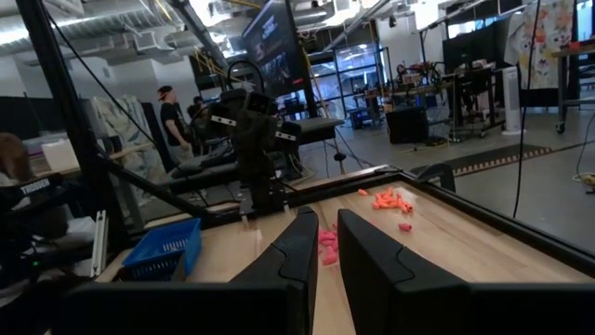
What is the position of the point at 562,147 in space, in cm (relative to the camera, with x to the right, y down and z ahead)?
(265.6, -23.0, 305.1)

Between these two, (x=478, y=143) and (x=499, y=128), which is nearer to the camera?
(x=478, y=143)

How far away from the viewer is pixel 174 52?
472.4 centimetres

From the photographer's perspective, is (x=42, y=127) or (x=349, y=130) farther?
(x=349, y=130)

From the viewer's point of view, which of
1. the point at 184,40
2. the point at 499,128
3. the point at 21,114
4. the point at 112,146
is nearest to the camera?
the point at 112,146

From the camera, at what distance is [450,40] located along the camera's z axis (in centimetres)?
419.4

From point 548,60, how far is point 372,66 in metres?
2.42

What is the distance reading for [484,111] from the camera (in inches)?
165.29

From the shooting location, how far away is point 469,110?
13.939ft

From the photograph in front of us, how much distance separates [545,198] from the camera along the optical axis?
84.60 inches

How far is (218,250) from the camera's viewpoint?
616 mm

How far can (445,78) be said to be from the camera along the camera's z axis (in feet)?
13.38

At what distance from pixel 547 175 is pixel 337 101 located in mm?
3421

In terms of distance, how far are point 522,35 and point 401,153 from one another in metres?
2.03

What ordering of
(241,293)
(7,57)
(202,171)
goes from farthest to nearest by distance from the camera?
(7,57), (202,171), (241,293)

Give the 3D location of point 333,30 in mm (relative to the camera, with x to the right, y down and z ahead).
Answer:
(560, -2437, 5282)

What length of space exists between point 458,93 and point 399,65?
115.3 centimetres

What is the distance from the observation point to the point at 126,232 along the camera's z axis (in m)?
0.72

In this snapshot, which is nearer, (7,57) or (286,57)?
(286,57)

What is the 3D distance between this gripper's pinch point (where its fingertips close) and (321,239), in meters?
0.46

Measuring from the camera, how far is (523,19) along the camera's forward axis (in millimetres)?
3670

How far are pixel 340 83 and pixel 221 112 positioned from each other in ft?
16.25

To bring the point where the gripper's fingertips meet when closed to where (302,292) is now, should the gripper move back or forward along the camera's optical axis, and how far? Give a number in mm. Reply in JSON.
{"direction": "back", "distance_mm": 50}

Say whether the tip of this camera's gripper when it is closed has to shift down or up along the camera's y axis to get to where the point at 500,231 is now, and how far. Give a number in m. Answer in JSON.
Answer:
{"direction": "down", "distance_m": 0.075}

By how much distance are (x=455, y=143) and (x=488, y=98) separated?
2.725ft

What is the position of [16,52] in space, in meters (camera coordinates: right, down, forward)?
(-3.272, -1.348, 3.462)

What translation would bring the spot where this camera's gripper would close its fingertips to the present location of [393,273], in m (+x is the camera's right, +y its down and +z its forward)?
(0.009, 0.003, -0.046)
